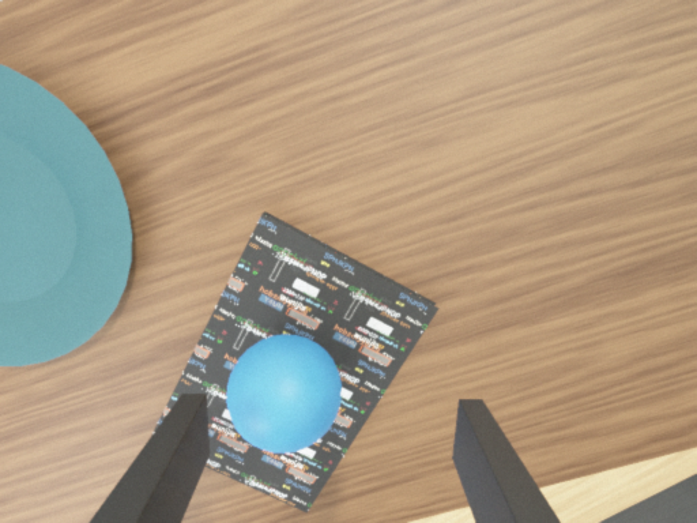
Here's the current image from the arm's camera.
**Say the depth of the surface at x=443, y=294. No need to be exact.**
About 28 centimeters.

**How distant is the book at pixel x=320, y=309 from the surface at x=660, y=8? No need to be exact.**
About 26 centimeters.

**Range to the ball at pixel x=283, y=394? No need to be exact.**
About 22 centimeters.

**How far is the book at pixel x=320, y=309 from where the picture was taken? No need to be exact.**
About 28 centimeters.

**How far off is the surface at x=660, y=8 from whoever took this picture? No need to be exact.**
About 24 centimeters.

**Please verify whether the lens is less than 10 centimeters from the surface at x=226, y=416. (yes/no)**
No.

